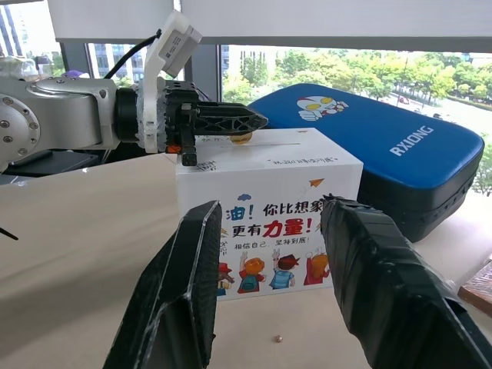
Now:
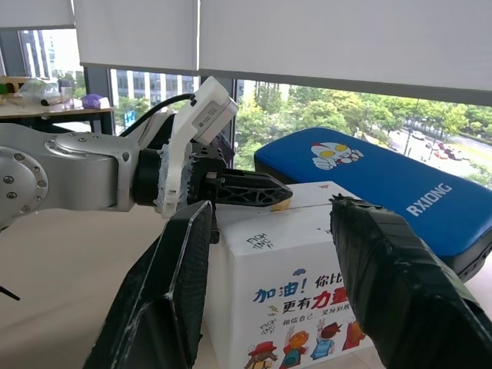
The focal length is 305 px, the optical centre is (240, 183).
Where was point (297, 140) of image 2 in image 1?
[284, 95]
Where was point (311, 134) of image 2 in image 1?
[298, 89]
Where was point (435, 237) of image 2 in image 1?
[416, 174]
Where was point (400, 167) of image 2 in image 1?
[383, 114]
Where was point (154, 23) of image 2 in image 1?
out of view
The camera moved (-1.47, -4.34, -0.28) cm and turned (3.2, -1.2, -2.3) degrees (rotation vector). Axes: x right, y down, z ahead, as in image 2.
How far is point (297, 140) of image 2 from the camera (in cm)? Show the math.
Same point in image 1: (284, 95)
Lens distortion: small
Without the rotation = (284, 95) rotated by (-3.2, 1.2, 2.3) degrees = (293, 115)
Shift in y = 115 − 140 = -25 px
Pixels from centre = 115 − 183 = -68 px
Depth = (focal length × move down − pixels from centre × move ahead) / shift = (305 × (-4.34) − (-68) × (-0.28)) / (-25) = (-1323.7 − 19.04) / (-25) = -1342.74 / (-25) = 53.7 cm
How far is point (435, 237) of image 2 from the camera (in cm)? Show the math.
Same point in image 1: (416, 174)
Lens distortion: small
Without the rotation = (416, 174) rotated by (-3.2, 1.2, 2.3) degrees = (425, 198)
Shift in y = 198 − 237 = -39 px
Pixels from centre = 198 − 183 = 15 px
Depth = (focal length × move down − pixels from centre × move ahead) / shift = (305 × (-4.34) − 15 × (-0.28)) / (-39) = (-1323.7 − (-4.2)) / (-39) = -1319.5 / (-39) = 33.8 cm
